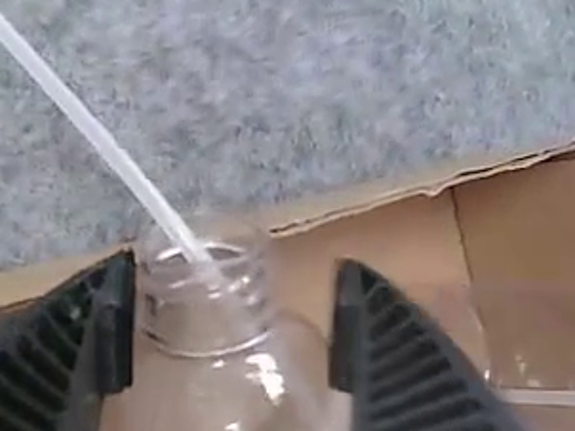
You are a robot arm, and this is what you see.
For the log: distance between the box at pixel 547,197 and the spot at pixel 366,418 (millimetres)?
128
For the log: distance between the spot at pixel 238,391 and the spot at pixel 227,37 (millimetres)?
89
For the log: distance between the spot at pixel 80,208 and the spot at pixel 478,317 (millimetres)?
115
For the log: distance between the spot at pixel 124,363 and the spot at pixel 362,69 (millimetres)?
122
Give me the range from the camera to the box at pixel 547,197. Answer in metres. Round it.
0.21
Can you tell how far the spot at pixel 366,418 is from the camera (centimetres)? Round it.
10
